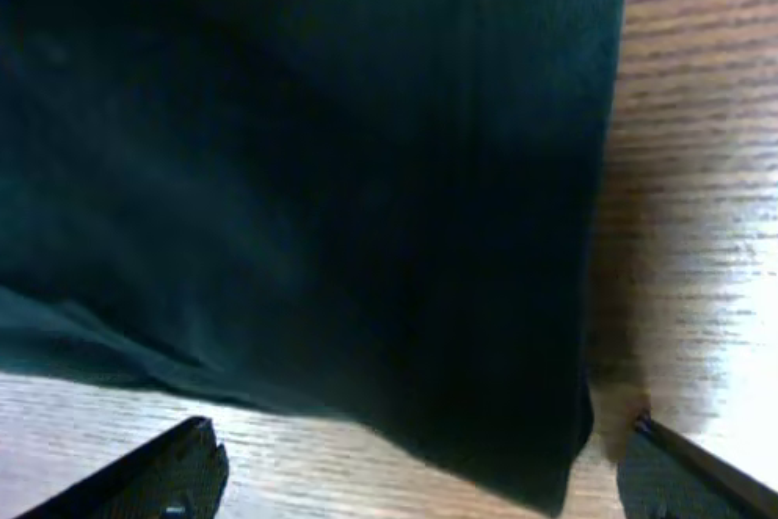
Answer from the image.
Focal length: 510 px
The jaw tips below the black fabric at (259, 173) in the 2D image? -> Yes.
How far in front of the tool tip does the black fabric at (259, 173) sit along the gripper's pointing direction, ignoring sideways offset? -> 19 millimetres.
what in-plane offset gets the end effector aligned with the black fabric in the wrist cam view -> 29 millimetres left and 47 millimetres up.
